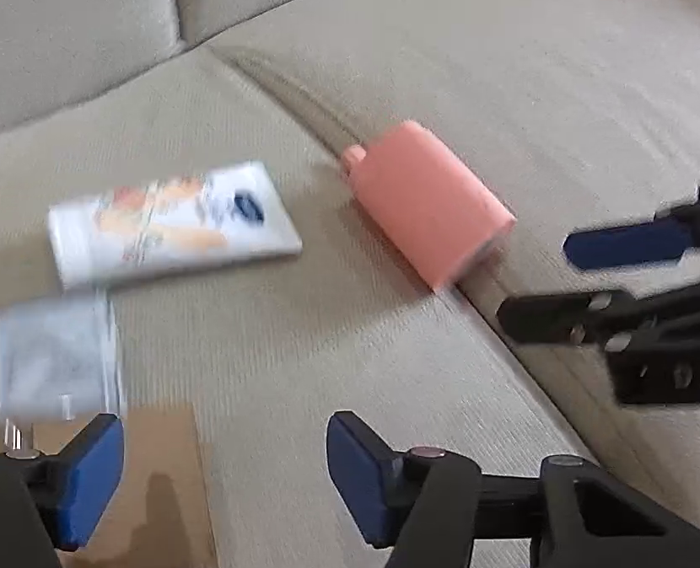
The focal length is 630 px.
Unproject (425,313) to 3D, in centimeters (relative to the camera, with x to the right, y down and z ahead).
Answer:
(3.7, 1.4, 29.9)

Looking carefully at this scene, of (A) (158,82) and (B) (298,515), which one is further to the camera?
(A) (158,82)

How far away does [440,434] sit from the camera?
26.8 cm

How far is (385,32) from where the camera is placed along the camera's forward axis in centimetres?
40.0

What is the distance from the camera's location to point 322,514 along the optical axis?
0.240 meters

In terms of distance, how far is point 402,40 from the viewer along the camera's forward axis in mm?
399

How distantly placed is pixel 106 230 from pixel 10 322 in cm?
7.0

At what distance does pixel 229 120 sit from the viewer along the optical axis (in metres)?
0.347

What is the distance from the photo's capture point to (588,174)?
37.0cm

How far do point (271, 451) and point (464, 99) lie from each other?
0.248 metres

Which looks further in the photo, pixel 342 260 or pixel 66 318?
pixel 342 260

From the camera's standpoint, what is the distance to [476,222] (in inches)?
11.01

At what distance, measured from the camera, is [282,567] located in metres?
0.226

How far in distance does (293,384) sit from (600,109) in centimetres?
29.6

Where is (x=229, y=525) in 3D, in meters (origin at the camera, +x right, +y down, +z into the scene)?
(-0.045, 0.095, 0.228)

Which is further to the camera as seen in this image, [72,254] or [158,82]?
[158,82]

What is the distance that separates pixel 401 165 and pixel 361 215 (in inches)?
1.48

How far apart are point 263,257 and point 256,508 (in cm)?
11.6

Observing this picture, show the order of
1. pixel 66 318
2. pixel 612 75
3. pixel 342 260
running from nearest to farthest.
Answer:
pixel 66 318 → pixel 342 260 → pixel 612 75

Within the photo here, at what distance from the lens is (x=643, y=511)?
0.084 m

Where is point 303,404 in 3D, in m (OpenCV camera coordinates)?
(-0.019, 0.052, 0.263)

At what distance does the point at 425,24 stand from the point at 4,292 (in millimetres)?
326

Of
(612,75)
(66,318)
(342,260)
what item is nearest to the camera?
(66,318)
